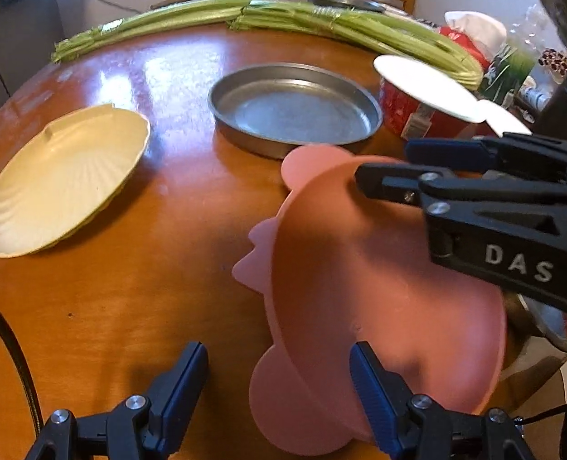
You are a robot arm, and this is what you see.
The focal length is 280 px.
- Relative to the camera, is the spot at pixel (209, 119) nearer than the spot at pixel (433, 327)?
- Nope.
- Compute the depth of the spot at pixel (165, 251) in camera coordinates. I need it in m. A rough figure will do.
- Around 0.15 metres.
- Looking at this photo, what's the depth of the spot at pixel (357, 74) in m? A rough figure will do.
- Around 0.30 metres.
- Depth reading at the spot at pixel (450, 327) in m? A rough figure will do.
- Around 0.12 metres.
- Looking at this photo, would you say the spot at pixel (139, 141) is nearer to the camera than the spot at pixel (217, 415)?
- Nope.
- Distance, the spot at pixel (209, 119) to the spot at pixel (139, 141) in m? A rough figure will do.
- Around 0.07 metres.
